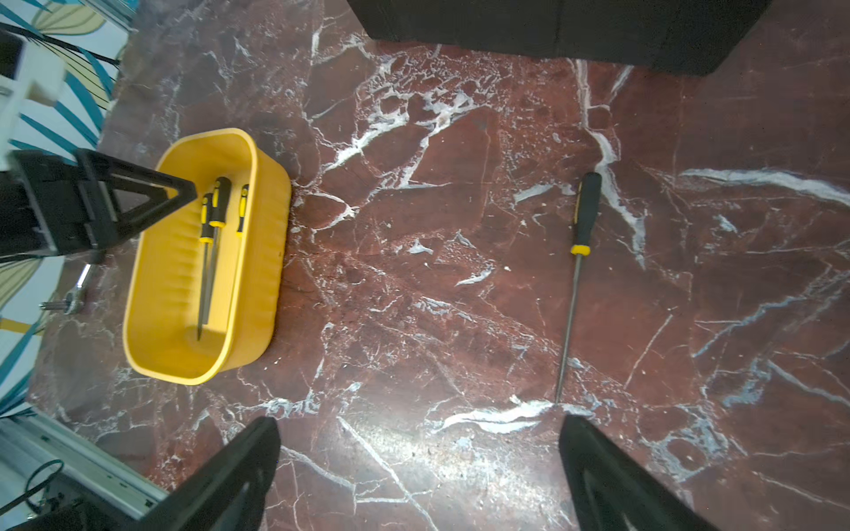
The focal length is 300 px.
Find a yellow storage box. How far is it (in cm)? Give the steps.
Location: (166, 355)
Endpoints: (139, 243), (281, 270)
Size in the image = sqrt((281 - 139)^2 + (270 - 243)^2) = 145 px
Physical size ≈ 17.1 cm
Distance from the camera = focal length * physical size / size in the image = 300 * 17.1 / 145 = 35.4 cm
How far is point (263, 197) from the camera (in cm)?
30.7
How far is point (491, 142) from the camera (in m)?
0.285
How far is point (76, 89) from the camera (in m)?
0.562
